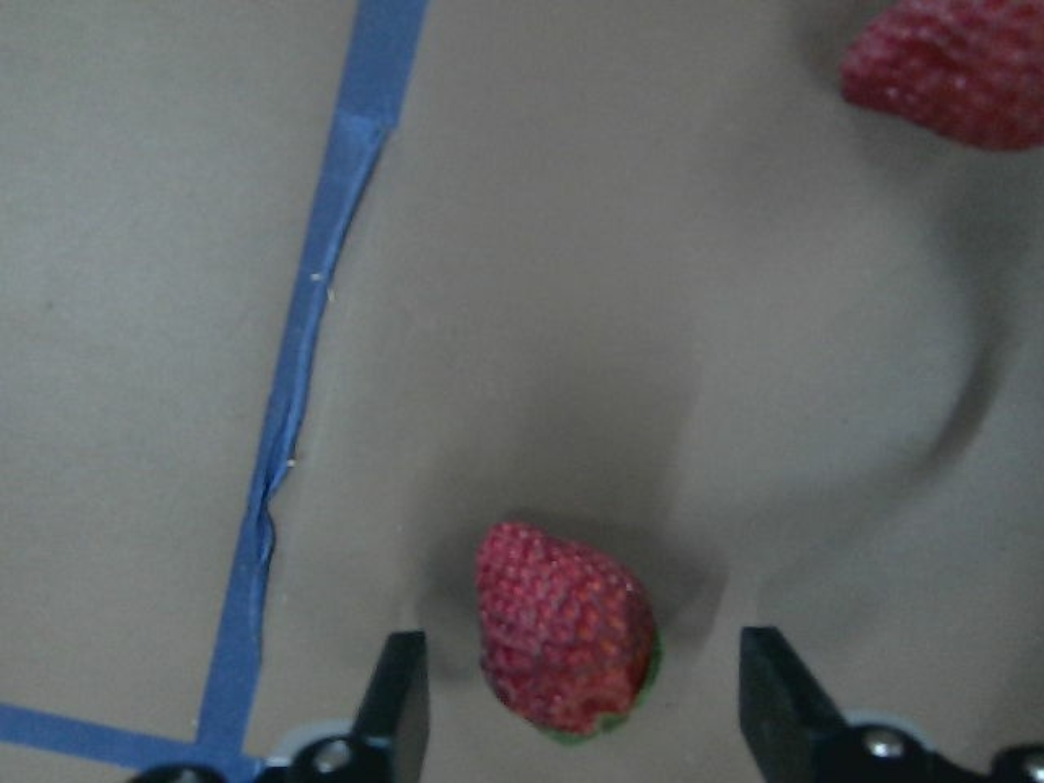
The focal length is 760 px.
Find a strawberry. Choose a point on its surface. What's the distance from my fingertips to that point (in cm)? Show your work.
Where the fingertips would meet: pixel (581, 666), depth ≈ 16.0 cm
Strawberry: pixel (566, 623), depth ≈ 12.6 cm
Ahead = object depth - fingertip depth = 12.6 - 16.0 = -3.4 cm
Right of the fingertips ≈ -0.5 cm
Down from the fingertips ≈ -2.0 cm
Total distance = √(ahead² + right² + down²) = √((-3.4)² + (-0.5)² + (-2.0)²) = 4.0 cm
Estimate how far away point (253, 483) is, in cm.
14.3
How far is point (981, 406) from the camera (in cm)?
14.3
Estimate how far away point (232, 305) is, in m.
0.130
